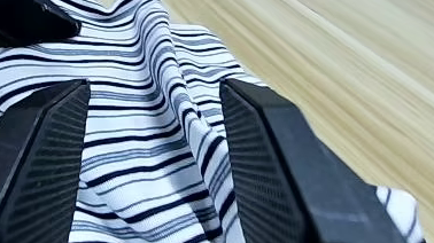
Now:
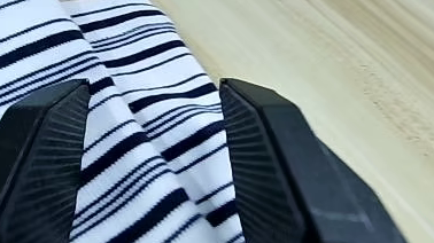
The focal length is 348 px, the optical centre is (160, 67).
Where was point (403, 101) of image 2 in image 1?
hidden
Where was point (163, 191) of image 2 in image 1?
[86, 182]
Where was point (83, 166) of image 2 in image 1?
on the gripper
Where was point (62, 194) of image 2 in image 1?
on the gripper
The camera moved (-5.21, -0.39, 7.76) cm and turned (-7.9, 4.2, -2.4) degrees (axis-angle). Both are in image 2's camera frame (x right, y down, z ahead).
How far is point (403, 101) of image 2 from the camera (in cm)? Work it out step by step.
Same point in image 1: hidden, so can't triangulate
Depth by eye ≈ 15.9 cm
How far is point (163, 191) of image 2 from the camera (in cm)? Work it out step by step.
Same point in image 1: (86, 182)
Lens distortion: small
With the camera's turn undone = (86, 182) rotated by (7.9, -4.2, 2.4) degrees = (58, 129)
Parallax in x = 58 − 163 = -105 px
Pixels from centre = 58 − 160 = -102 px
Depth = (focal length × move right − pixels from centre × move ahead) ÷ parallax = (348 × (-5.21) − (-102) × 7.76) ÷ (-105) = (-1813.08 − (-791.52)) ÷ (-105) = -1021.56 ÷ (-105) = 9.7 cm
